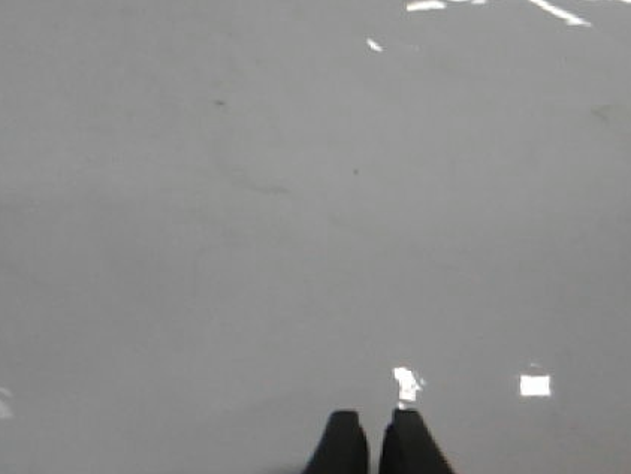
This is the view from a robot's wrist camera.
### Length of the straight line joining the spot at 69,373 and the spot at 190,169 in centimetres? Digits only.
4.7

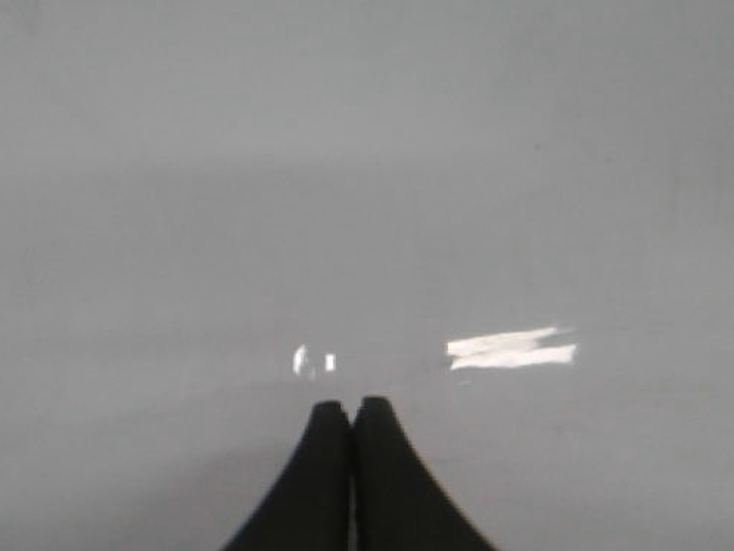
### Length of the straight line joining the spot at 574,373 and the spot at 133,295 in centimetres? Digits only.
9.6

